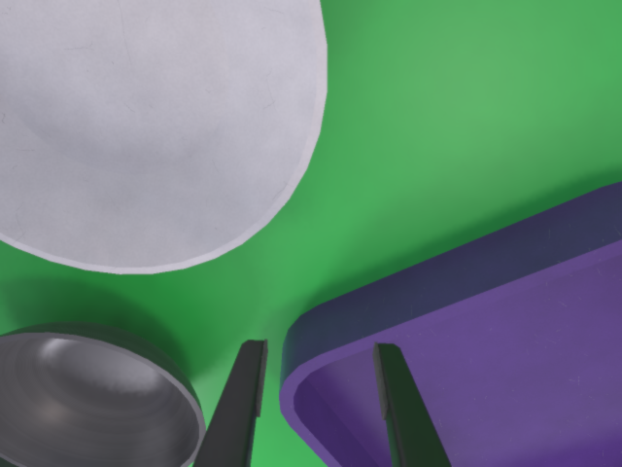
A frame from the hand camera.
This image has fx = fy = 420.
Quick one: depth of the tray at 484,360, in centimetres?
About 21.0 centimetres

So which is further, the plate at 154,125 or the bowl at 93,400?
The bowl

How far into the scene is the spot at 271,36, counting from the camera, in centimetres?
About 12.3 centimetres

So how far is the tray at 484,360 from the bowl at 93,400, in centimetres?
About 20.5 centimetres

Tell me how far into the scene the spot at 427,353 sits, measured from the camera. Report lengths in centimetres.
About 20.8 centimetres

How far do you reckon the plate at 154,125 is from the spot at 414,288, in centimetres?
About 11.7 centimetres

